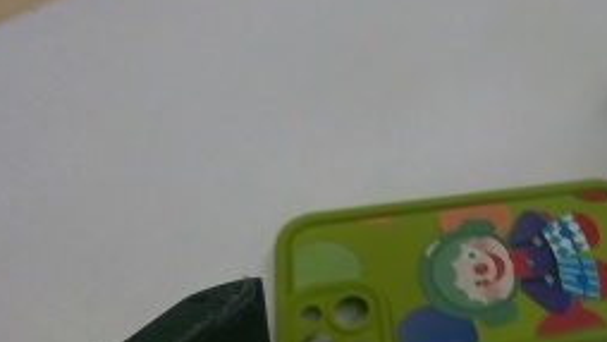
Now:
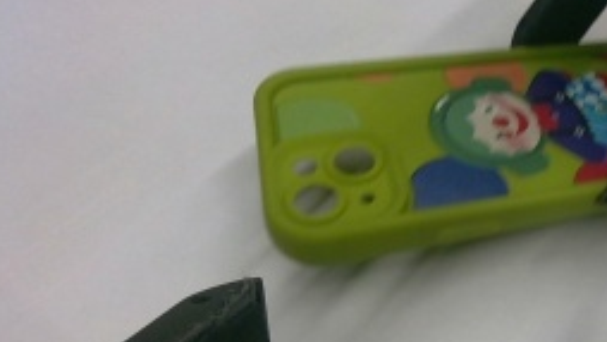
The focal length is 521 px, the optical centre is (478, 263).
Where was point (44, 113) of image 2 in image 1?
[100, 185]
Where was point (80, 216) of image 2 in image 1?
[134, 287]
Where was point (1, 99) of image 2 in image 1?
[63, 172]
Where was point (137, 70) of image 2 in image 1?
[182, 142]
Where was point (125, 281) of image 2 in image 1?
out of view
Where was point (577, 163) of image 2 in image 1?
moved
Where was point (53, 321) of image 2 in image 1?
out of view
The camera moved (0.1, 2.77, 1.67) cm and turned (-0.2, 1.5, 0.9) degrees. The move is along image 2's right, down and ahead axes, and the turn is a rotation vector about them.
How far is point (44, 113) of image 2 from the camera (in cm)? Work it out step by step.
In image 1: (100, 185)
Lens distortion: small
With the camera's turn undone = (100, 185) rotated by (0.2, -1.5, -0.9) degrees = (77, 188)
Parallax in y = 188 - 113 = 75 px
Pixels from centre = 188 - 263 = -75 px
Depth = (focal length * move down - pixels from centre * move ahead) / parallax = (521 * 2.77 - (-75) * 1.67) / 75 = (1443.17 - (-125.25)) / 75 = 1568.42 / 75 = 20.9 cm
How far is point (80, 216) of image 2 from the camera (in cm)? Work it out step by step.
In image 1: (134, 287)
Lens distortion: small
With the camera's turn undone = (134, 287) rotated by (0.2, -1.5, -0.9) degrees = (115, 291)
Parallax in y = 291 - 216 = 75 px
Pixels from centre = 291 - 263 = 28 px
Depth = (focal length * move down - pixels from centre * move ahead) / parallax = (521 * 2.77 - 28 * 1.67) / 75 = (1443.17 - 46.76) / 75 = 1396.41 / 75 = 18.6 cm
